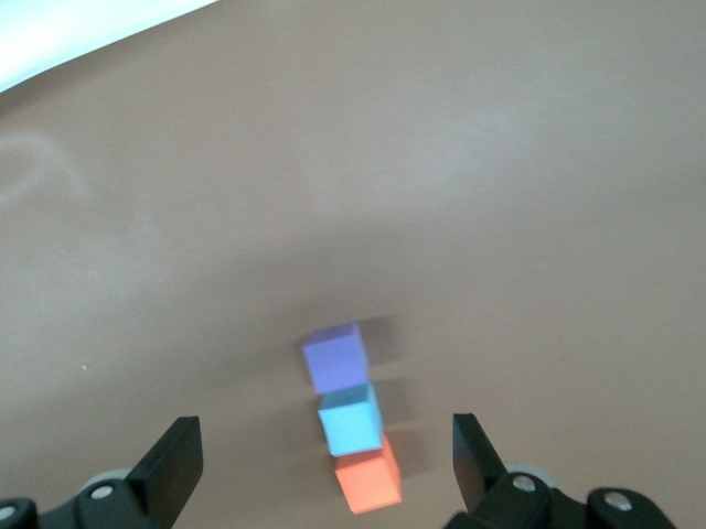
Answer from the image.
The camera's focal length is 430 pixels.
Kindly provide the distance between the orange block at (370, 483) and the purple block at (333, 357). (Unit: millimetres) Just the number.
164

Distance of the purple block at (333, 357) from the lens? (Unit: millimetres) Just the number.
496

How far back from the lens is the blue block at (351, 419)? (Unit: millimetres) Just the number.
314

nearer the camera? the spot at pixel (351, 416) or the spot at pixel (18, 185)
spot at pixel (351, 416)

